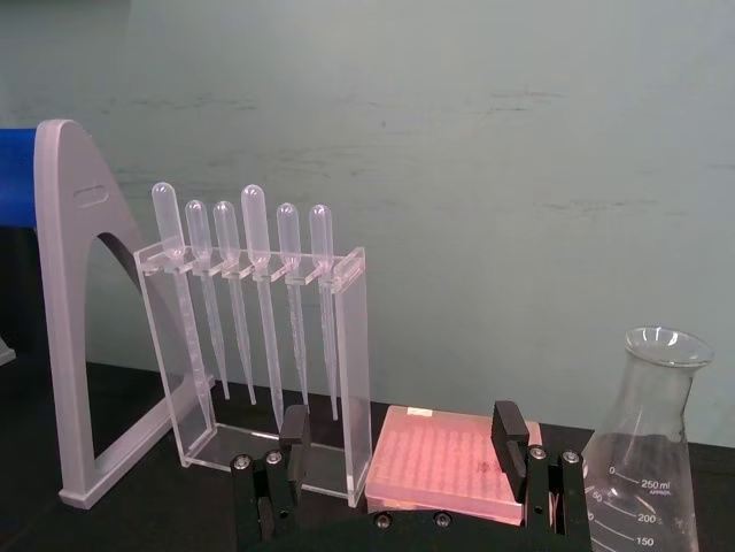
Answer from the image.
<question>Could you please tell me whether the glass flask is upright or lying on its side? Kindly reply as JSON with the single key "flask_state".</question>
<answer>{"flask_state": "upright"}</answer>
<question>Is the point at (300, 220) nearer than 130 centimetres to the camera or not?</question>
<answer>yes</answer>
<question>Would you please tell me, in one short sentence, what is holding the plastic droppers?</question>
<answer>The plastic droppers are in a clear plastic rack.</answer>
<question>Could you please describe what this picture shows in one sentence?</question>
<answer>The picture shows a dark work surface with a clear rack of plastic droppers, a pinkish box, a glass flask and part of a grey and blue stand, with black gripper jaws in the foreground.</answer>
<question>Is the conical flask at (643, 454) at less than 20 centimetres from the camera?</question>
<answer>no</answer>
<question>Estimate the extra distance from the camera to the point at (123, 306) compared with the point at (538, 381).</question>
<answer>approximately 17.3 centimetres</answer>
